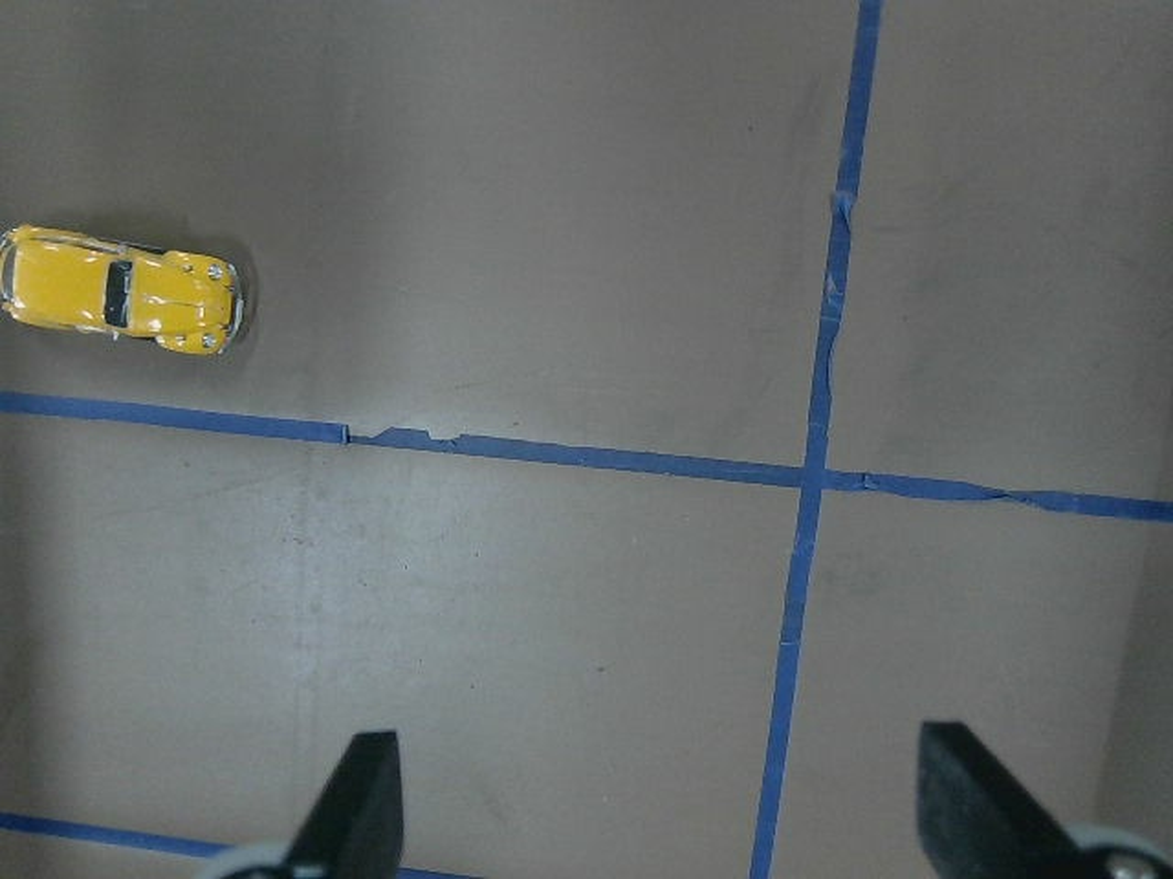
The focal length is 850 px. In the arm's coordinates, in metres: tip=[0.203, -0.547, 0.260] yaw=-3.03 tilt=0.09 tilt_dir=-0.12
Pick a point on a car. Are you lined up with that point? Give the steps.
Car: pixel (79, 282)
Going straight down, the gripper lands at: (661, 516)
Gap right in the image ≈ -0.252 m
Gap up in the image ≈ 0.116 m
Image right, in the arm's axes = (cos(yaw), sin(yaw)) = (cos(-3.03), sin(-3.03)) = (-0.994, -0.111)
Image up, in the arm's axes = (-sin(yaw), cos(yaw)) = (0.111, -0.994)
Move = gap right × image right + gap up × image up = -0.252 × (-0.994, -0.111) + 0.116 × (0.111, -0.994) = (0.263, -0.087) m
Target = tip + move = (0.203, -0.547) + (0.263, -0.087) = (0.466, -0.634) m
Length of the move = √(0.263² + (-0.087)²) = 0.277 m
Lined up (within 0.02 m)? 0.277 ≥ 0.02, so no
